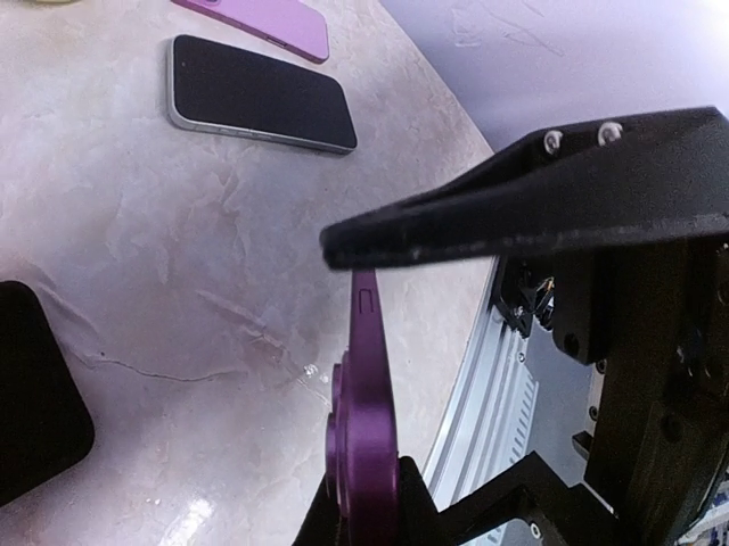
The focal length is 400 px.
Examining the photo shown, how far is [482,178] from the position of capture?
94mm

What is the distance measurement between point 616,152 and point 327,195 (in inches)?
8.87

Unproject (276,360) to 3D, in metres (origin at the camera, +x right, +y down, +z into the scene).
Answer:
(-0.047, 0.045, 0.203)

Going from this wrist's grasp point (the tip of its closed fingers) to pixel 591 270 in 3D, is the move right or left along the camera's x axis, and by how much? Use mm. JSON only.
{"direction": "right", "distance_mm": 57}

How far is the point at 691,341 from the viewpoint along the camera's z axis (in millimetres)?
71

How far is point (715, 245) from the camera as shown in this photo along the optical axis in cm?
6.4

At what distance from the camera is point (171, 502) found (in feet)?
0.464

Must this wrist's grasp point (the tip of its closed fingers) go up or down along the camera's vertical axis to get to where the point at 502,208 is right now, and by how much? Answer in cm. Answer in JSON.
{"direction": "up", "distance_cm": 6.0}

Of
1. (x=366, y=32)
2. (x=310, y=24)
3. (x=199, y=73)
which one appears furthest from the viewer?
(x=366, y=32)

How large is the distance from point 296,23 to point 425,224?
0.315 m

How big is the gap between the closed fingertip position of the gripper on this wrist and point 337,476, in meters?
0.017

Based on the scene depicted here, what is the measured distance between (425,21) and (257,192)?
0.441m

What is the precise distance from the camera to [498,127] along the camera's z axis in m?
0.574

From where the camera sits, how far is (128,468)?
0.440 feet

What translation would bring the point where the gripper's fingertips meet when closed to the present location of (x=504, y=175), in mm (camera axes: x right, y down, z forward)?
(34, -76, 4)

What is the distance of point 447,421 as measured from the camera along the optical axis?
283 millimetres

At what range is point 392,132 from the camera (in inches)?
13.74

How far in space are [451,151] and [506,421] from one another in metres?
0.284

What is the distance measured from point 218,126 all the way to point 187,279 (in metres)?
0.093

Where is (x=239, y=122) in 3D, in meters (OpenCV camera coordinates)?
(-0.076, -0.091, 0.222)

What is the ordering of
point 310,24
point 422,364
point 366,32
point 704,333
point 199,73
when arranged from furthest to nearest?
point 366,32 > point 310,24 > point 422,364 > point 199,73 > point 704,333

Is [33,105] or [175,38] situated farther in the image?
[175,38]

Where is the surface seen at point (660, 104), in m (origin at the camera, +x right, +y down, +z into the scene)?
(0.427, -0.246, 0.439)

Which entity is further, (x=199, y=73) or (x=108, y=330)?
(x=199, y=73)

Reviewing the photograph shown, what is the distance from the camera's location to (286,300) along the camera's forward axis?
0.219 m

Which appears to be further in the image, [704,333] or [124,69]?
[124,69]

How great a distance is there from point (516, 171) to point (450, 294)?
23.8 cm
